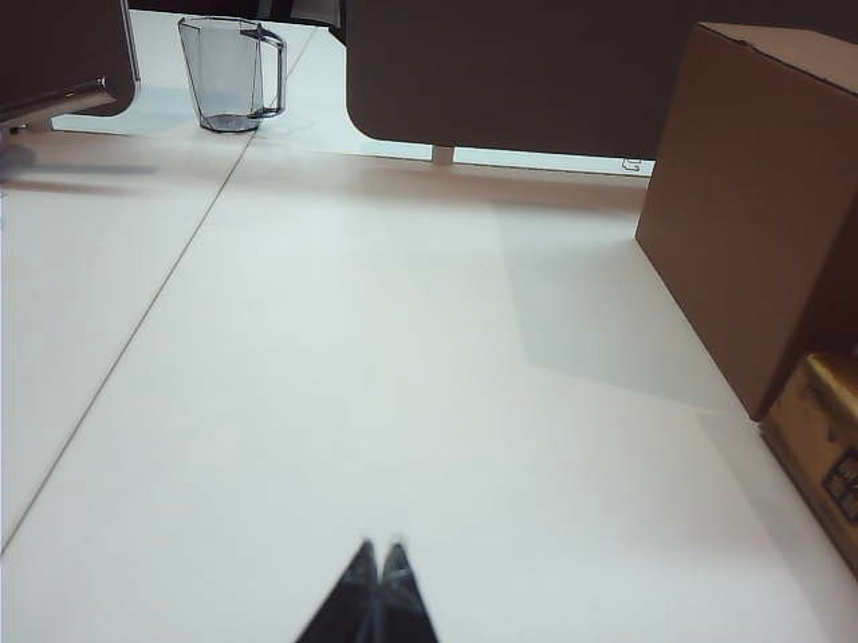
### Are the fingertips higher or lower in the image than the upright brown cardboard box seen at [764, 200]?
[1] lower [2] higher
1

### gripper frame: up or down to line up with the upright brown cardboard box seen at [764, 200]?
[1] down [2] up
1

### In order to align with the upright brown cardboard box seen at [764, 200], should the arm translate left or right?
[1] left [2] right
2

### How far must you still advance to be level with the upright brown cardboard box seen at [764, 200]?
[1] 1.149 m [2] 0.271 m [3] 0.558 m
2

